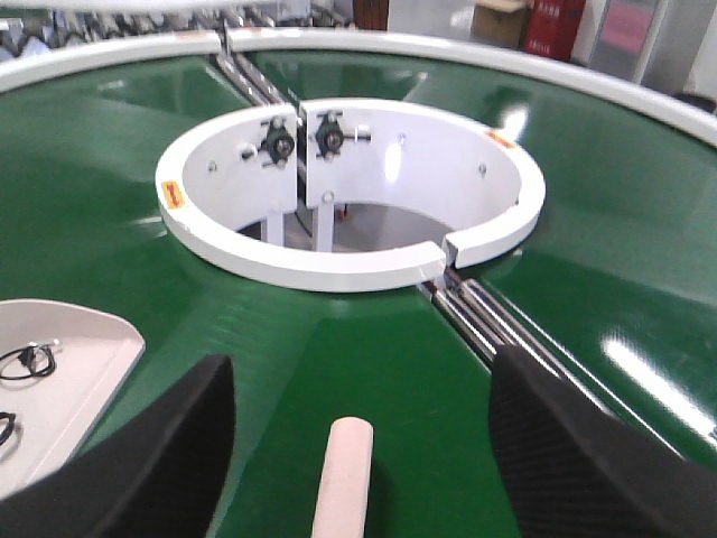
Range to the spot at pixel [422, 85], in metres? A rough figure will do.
1.40 metres.
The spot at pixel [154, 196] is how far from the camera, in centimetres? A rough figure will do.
87 centimetres.
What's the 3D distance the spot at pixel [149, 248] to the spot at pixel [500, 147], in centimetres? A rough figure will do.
64 centimetres.
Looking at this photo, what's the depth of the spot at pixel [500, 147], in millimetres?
1023 millimetres.
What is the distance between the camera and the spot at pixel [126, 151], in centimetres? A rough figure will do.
99 centimetres.
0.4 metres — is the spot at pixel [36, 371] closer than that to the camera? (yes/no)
No.
